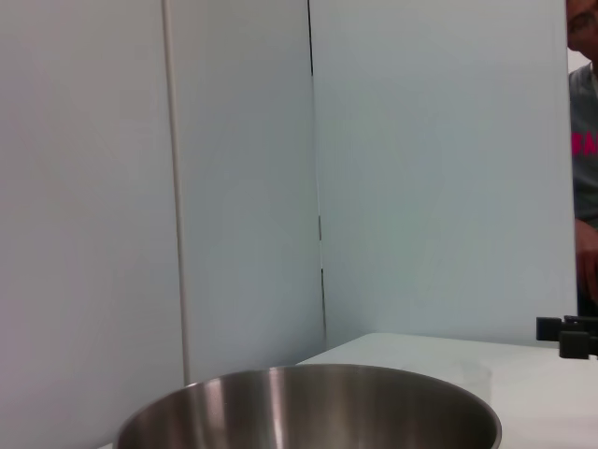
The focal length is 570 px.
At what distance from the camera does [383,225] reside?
92.1cm

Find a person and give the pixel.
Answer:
(583,158)

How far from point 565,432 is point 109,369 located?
0.420 meters

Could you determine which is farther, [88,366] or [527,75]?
[527,75]

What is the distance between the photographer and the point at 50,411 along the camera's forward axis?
492 millimetres

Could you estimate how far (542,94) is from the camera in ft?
2.658

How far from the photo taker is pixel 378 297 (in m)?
0.927

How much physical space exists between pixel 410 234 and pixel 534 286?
19.3 cm

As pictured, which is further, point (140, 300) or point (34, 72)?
point (140, 300)

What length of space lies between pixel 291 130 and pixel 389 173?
0.560 feet

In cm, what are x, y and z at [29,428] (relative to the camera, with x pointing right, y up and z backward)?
(-21.9, -16.8, -47.7)

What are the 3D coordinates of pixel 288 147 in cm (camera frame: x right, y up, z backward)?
(-0.7, 12.3, -87.5)

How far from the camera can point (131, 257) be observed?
56.2 cm

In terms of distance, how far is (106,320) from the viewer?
535mm

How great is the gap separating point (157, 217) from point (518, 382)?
448mm

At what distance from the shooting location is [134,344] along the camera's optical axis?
564 millimetres

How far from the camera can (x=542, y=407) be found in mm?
581
